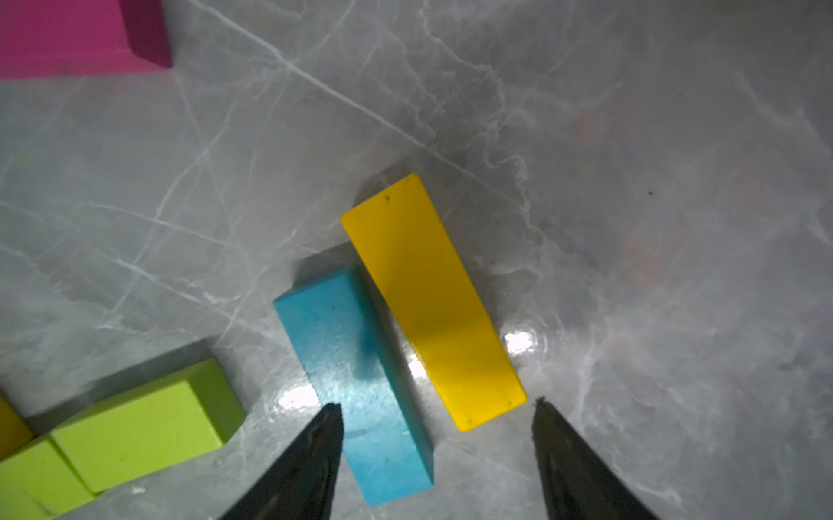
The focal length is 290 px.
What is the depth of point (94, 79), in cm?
10.3
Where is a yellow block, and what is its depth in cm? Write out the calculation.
Location: (395, 228)
Endpoints: (377, 194), (490, 419)
Span in pixels = √((490 - 377)² + (419 - 194)²) = 252 px
Actual span ≈ 9.0 cm
Depth = focal length · actual span / span in pixels = 290 · 9.0 / 252 = 10.4 cm
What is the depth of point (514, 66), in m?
0.10
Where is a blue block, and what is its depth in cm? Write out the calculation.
Location: (328, 315)
Endpoints: (314, 281), (404, 496)
Span in pixels = √((404 - 314)² + (496 - 281)²) = 233 px
Actual span ≈ 9.0 cm
Depth = focal length · actual span / span in pixels = 290 · 9.0 / 233 = 11.2 cm
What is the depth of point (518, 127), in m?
0.11
